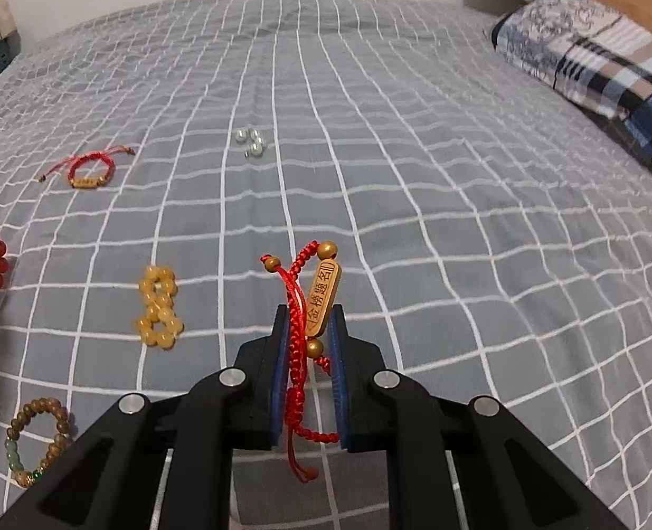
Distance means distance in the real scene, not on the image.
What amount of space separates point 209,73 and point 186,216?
1.188 ft

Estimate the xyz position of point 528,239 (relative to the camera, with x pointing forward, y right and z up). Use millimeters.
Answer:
(226, 163, 17)

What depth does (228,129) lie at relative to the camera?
12.11 inches

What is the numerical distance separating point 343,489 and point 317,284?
0.103 meters

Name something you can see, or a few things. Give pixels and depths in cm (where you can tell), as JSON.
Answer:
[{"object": "red cord bracelet", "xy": [299, 367]}, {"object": "gold tag", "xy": [323, 299], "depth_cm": 11.6}]

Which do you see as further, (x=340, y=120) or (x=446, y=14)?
(x=446, y=14)

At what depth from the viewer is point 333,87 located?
40.8 cm

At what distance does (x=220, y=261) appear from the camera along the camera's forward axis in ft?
0.669

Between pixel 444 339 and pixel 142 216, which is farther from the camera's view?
pixel 142 216

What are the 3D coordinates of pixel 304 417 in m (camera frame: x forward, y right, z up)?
(0.152, -0.010, -0.078)

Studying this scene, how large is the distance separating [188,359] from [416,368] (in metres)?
0.125

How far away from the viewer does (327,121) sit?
1.084ft

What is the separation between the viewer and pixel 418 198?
246 mm

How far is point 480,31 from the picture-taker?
0.673 m

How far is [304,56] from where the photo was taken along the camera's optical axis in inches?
19.97

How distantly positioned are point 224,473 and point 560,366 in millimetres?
213

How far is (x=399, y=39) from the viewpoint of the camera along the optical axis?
0.610 meters

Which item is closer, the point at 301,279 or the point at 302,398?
the point at 302,398
